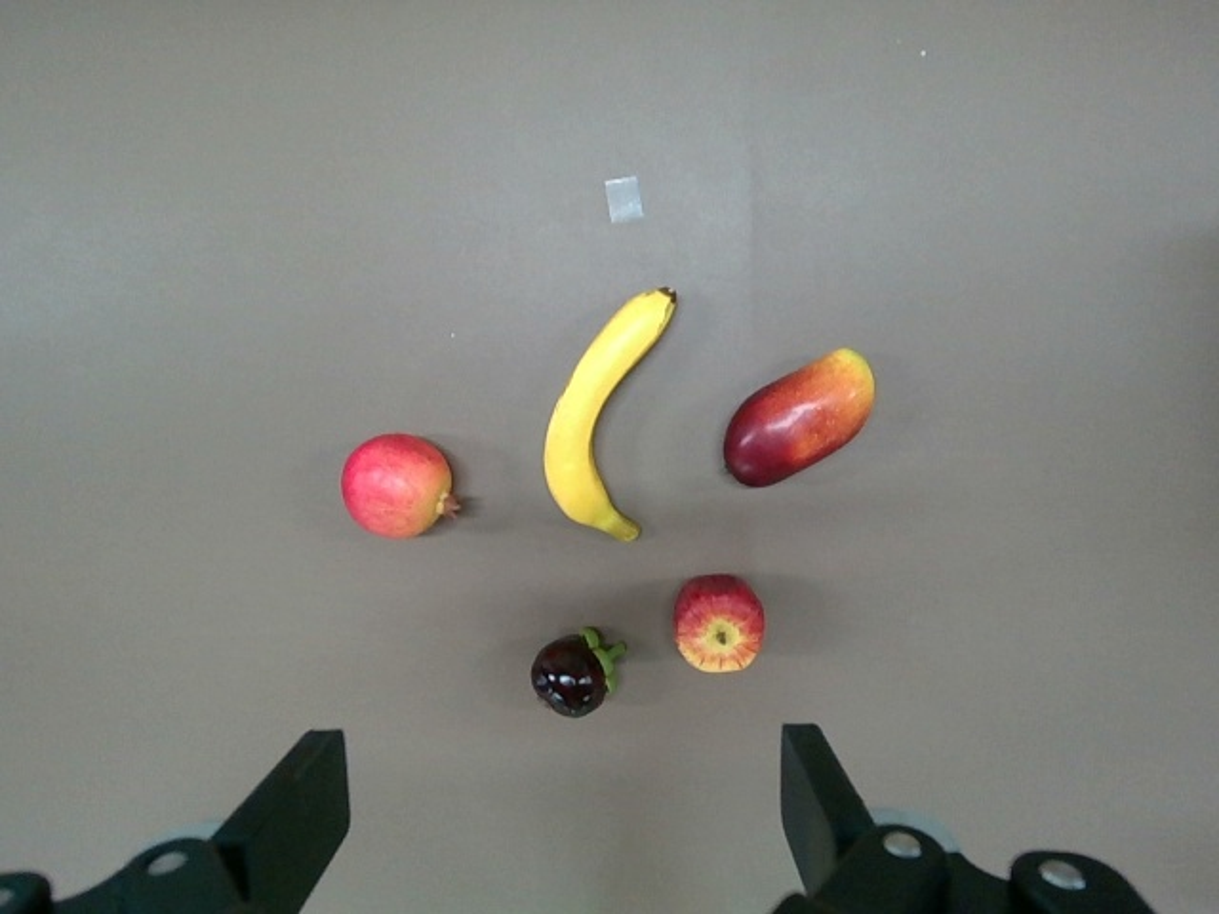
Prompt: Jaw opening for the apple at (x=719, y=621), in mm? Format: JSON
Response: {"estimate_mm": 65}

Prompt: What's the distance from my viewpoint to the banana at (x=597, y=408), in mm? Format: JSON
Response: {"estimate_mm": 532}

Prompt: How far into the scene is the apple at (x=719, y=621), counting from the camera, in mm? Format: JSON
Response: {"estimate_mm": 524}

